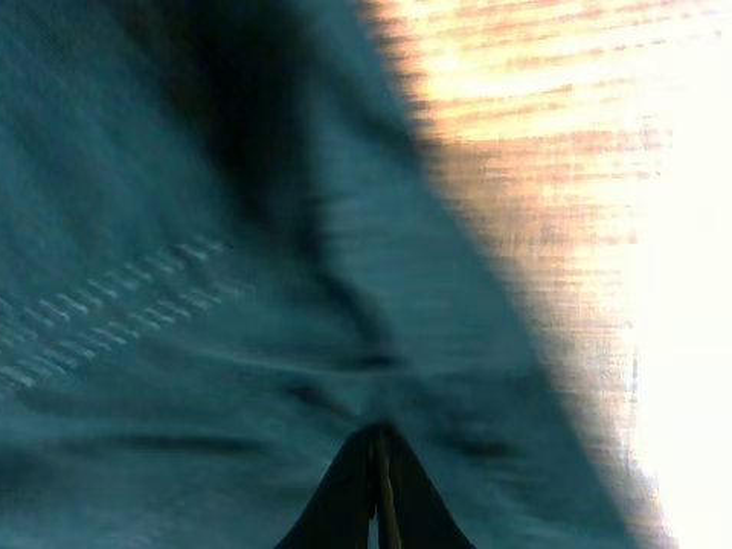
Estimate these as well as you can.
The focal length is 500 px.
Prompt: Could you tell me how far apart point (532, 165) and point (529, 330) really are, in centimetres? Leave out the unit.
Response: 3.2

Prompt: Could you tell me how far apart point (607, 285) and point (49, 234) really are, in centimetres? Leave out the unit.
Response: 11.5

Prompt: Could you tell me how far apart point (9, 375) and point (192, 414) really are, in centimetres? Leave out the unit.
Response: 4.9

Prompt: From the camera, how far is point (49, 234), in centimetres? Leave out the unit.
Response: 10.7

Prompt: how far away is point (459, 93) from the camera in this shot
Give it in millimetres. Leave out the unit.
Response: 83

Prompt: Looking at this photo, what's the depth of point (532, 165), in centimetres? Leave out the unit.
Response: 8.6

